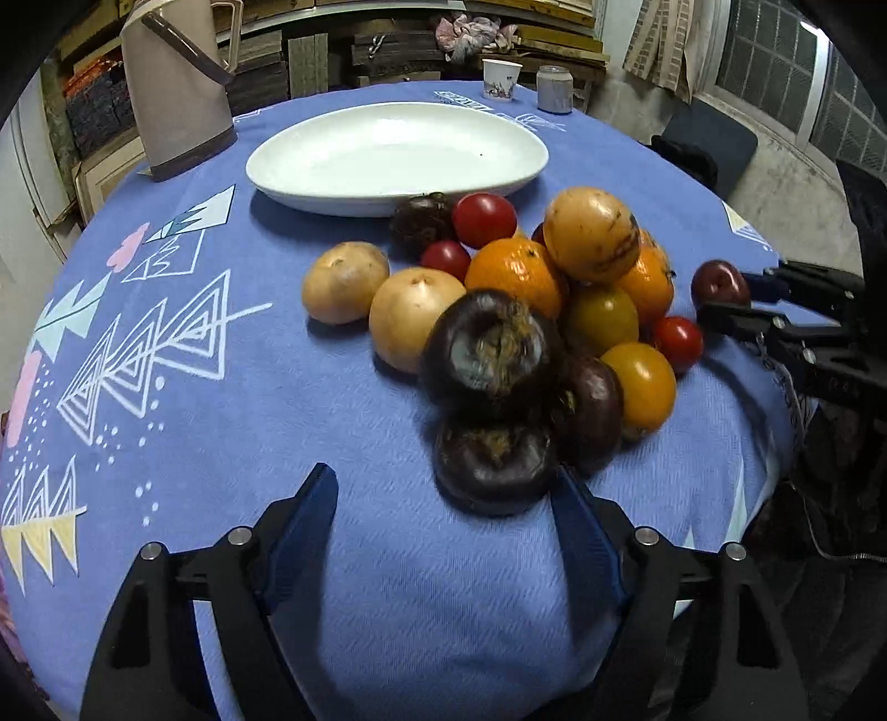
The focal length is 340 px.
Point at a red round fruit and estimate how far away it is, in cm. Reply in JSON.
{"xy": [485, 218], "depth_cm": 15.0}
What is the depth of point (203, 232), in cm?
21.2
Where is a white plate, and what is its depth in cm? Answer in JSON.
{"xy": [352, 161], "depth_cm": 25.6}
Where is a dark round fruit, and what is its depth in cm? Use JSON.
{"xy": [488, 469], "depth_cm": 10.2}
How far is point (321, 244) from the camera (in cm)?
19.6
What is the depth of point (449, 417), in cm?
11.4
